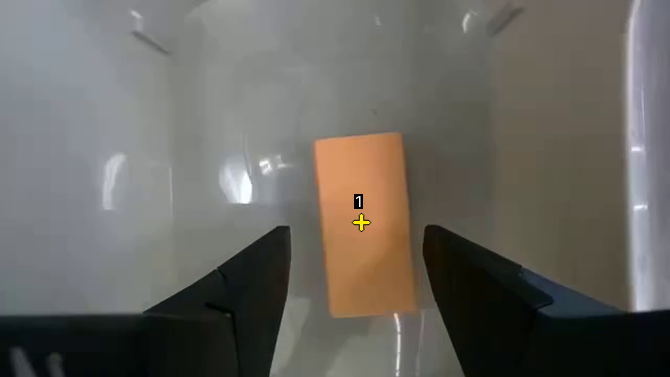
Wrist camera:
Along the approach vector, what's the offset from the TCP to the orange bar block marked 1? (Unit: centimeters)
0.8 centimeters.
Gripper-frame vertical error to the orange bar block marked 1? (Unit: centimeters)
0.4 centimeters up.
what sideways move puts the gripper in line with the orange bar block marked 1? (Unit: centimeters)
0.1 centimeters left.
